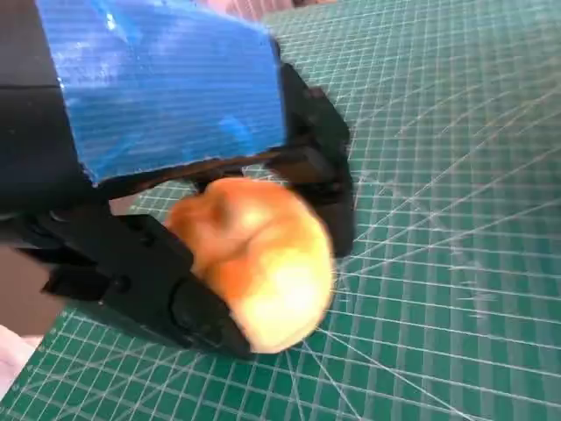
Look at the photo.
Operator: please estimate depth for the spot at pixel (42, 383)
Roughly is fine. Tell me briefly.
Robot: 17 centimeters or so.
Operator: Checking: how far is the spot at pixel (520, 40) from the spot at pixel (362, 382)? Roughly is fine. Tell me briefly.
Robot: Best guess: 25 centimeters.
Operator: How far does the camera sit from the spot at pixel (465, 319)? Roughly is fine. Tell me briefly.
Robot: Roughly 13 centimeters from the viewpoint.
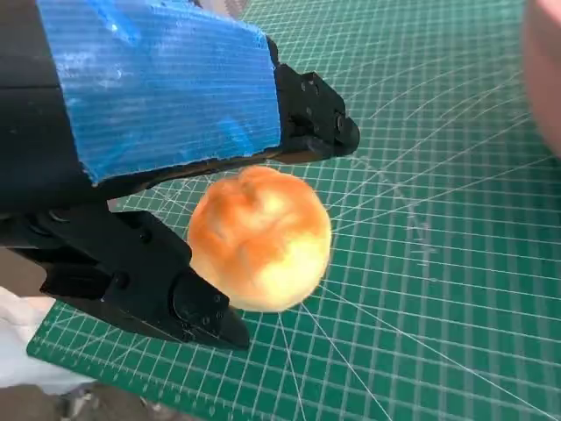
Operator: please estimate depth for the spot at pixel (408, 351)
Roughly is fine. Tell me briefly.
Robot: 15 centimeters or so.
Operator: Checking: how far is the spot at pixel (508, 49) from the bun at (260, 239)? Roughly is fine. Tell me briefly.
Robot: Best guess: 24 centimeters.
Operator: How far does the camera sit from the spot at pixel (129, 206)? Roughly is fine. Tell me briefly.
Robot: Roughly 25 centimeters from the viewpoint.
